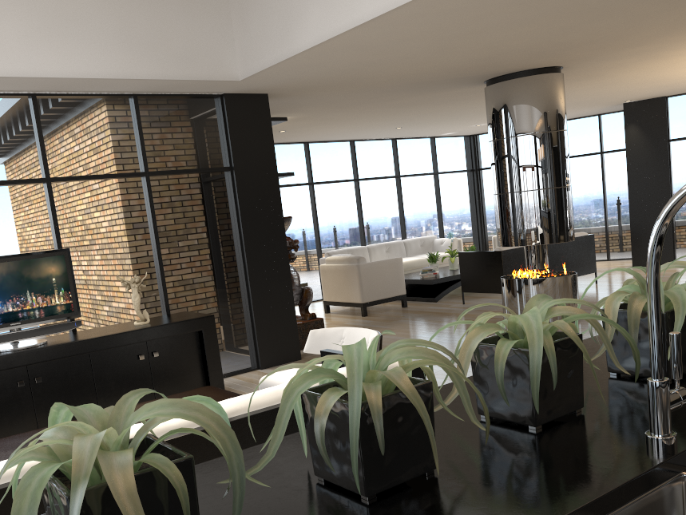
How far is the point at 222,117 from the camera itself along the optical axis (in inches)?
275

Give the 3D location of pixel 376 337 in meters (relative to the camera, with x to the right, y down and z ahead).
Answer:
(0.05, 0.12, 1.05)

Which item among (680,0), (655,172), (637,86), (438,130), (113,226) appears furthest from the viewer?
(438,130)

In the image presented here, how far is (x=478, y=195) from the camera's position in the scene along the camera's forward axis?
14.6 meters

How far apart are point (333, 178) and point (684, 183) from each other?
5.85 metres

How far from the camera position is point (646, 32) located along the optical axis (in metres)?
6.30

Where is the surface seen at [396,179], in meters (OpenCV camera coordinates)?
(1.01, -1.47, 13.47)

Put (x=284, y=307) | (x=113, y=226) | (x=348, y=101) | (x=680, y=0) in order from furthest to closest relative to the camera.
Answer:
1. (x=348, y=101)
2. (x=284, y=307)
3. (x=113, y=226)
4. (x=680, y=0)

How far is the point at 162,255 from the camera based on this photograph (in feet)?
21.8

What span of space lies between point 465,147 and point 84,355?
10.5 metres

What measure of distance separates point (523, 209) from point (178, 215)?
3.65 meters

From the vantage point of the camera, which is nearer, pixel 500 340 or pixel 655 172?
pixel 500 340

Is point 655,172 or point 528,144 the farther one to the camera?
point 655,172

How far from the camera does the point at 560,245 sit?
32.7 ft

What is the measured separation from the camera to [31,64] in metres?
5.43

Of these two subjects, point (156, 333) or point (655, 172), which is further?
point (655, 172)

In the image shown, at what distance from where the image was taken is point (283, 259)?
23.9 ft

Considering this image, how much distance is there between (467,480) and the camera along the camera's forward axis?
1030 mm

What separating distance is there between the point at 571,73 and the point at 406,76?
2.19m

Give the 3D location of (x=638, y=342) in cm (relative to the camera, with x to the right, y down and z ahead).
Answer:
(61, 18, 145)

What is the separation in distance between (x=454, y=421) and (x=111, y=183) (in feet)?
18.5

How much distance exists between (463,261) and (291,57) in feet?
16.1

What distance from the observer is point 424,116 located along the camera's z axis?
10529 millimetres
